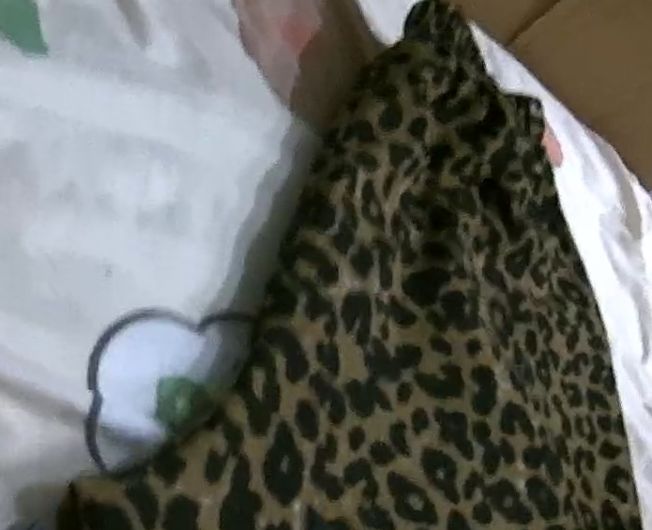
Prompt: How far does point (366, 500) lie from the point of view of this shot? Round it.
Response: Depth: 0.26 m.

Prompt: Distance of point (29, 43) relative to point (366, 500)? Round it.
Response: Estimated: 0.23 m.

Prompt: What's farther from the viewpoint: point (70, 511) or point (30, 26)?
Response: Point (30, 26) is further.

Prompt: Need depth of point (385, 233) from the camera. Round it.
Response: About 0.34 m.

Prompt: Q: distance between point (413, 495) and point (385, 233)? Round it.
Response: 0.13 m

